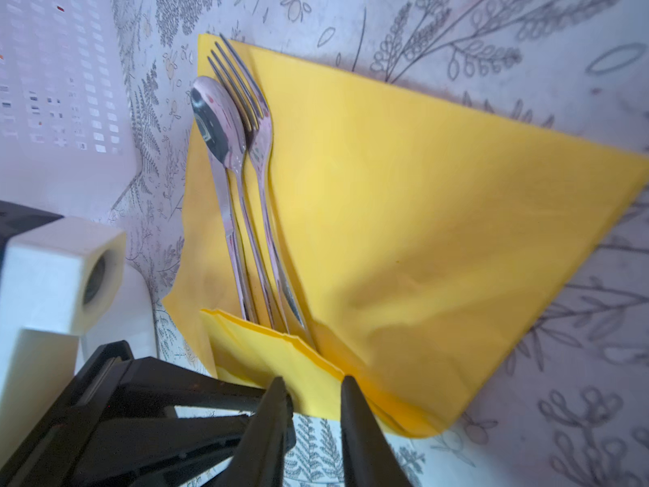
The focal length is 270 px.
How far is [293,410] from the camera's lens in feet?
0.458

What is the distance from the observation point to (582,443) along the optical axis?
0.232 feet

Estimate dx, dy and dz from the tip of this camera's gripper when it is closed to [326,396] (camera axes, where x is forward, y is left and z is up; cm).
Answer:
(2.3, -0.6, -1.3)

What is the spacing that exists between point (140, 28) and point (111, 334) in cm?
26.8

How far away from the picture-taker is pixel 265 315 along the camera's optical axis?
0.497 feet

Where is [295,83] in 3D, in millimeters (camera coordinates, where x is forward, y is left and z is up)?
(116, 13, 65)

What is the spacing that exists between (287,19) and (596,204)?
0.126m

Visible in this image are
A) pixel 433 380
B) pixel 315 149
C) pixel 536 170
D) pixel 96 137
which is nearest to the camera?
pixel 536 170

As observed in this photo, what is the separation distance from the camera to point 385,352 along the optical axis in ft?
0.332

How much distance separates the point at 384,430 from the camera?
0.102 meters

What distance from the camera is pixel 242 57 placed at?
0.136 meters

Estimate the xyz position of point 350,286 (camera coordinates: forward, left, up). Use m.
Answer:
(0.107, -0.010, -0.016)

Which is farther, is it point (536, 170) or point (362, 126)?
point (362, 126)

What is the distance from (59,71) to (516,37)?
0.321m

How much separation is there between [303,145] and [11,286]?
10.5 centimetres

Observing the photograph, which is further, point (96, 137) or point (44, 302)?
point (96, 137)

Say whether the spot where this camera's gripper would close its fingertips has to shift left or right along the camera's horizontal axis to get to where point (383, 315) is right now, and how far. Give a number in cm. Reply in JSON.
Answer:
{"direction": "right", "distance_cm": 2.6}

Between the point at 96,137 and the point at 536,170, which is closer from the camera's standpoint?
the point at 536,170

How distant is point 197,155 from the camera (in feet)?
0.595

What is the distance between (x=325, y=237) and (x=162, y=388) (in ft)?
0.330

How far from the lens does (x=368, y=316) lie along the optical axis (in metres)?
0.104

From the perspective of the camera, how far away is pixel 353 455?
7.0 centimetres

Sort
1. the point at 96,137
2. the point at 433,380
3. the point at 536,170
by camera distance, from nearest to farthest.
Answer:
the point at 536,170, the point at 433,380, the point at 96,137

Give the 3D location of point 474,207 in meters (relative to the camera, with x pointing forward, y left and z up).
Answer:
(0.078, -0.042, 0.010)

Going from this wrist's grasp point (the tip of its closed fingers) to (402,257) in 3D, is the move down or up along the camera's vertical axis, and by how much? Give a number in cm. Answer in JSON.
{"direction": "up", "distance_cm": 4.4}

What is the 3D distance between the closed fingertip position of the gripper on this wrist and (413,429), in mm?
37

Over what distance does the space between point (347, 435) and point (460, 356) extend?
1.57 inches
